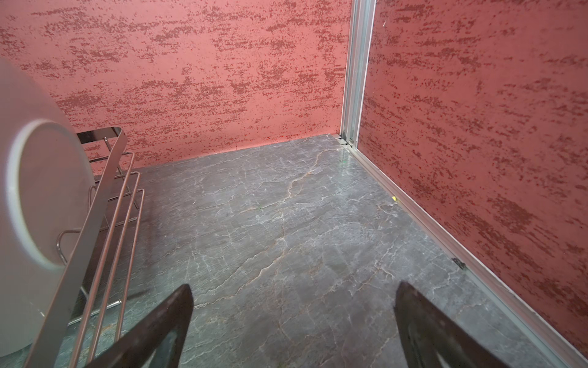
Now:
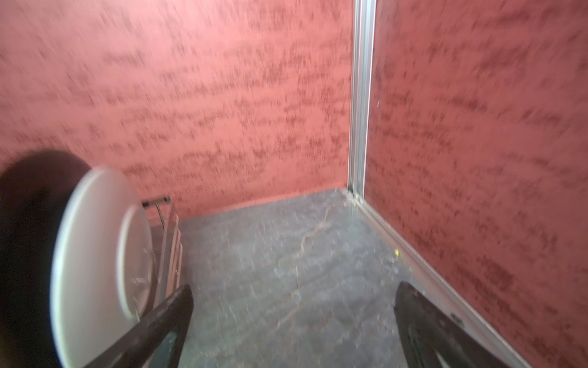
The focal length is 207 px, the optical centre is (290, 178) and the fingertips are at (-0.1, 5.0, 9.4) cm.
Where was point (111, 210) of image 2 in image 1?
out of view
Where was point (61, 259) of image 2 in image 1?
out of view
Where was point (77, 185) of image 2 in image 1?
out of view
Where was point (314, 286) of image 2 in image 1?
[302, 232]
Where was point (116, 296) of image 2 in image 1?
[16, 237]
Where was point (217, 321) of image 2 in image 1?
[187, 271]
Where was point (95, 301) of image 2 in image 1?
out of view
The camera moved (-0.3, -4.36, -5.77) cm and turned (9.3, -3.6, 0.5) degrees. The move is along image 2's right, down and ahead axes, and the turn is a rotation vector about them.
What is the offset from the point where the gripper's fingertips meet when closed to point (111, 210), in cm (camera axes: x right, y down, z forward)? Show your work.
Match in image 1: out of view, so can't triangulate
Estimated depth ~ 19.4 cm
Right of the camera ~ -16.8 cm
Down from the camera ~ 2.8 cm
From the fingertips = (right, down, depth) - fingertips = (-16.8, 2.8, 19.4) - (-0.1, 5.0, 9.4) = (-16.7, -2.2, 10.0) cm
Between the fingers? no
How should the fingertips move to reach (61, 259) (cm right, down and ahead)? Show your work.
Match in image 1: out of view, so can't triangulate
Estimated depth ~ 14.1 cm
Right of the camera ~ -15.6 cm
Down from the camera ~ 5.2 cm
From the fingertips = (right, down, depth) - fingertips = (-15.6, 5.2, 14.1) - (-0.1, 5.0, 9.4) = (-15.5, 0.2, 4.7) cm
Between the fingers? no
